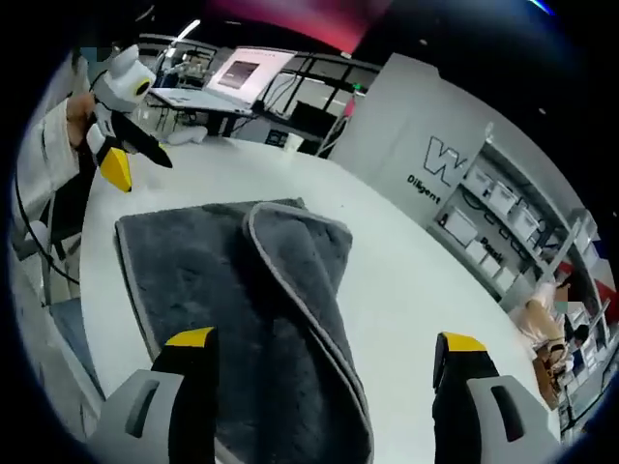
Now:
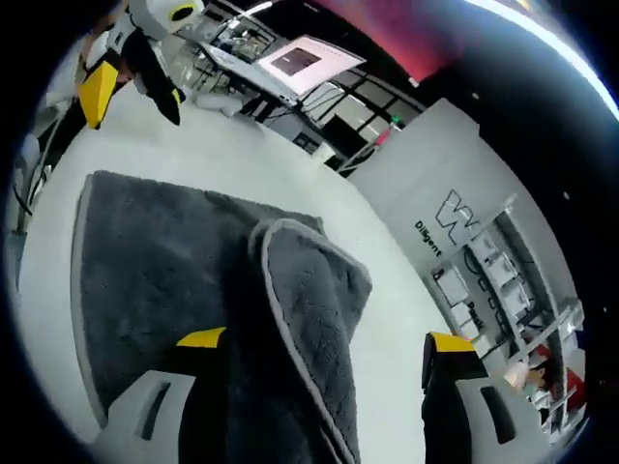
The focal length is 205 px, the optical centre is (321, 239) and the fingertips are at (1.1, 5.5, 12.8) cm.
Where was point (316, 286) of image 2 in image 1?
[300, 246]
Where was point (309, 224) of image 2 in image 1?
[287, 204]
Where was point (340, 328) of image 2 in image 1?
[324, 272]
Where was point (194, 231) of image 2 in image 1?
[203, 233]
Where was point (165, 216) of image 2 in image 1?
[182, 230]
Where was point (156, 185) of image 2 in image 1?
[167, 212]
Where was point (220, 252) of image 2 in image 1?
[225, 242]
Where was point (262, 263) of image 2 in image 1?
[252, 235]
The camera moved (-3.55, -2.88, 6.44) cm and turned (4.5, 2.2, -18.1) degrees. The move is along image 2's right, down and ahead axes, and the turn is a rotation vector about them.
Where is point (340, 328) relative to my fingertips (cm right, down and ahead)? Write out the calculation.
Match in image 1: (324, 272)
Lens distortion: too large to triangulate
Estimated depth ≈ 14.6 cm
Right of the camera ≈ 1.5 cm
Down from the camera ≈ 6.8 cm
From the fingertips = (right, down, depth) − fingertips = (1.5, 6.8, 14.6) − (1.1, 5.5, 12.8) = (0.4, 1.3, 1.8) cm
If I closed now, would that point be between the fingertips? no
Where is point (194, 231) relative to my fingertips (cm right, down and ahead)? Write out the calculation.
Match in image 1: (203, 233)
Lens distortion: too large to triangulate
Estimated depth ≈ 15.2 cm
Right of the camera ≈ -10.9 cm
Down from the camera ≈ -0.7 cm
From the fingertips = (right, down, depth) − fingertips = (-10.9, -0.7, 15.2) − (1.1, 5.5, 12.8) = (-12.0, -6.2, 2.4) cm
If I closed now, would that point be between the fingertips? no
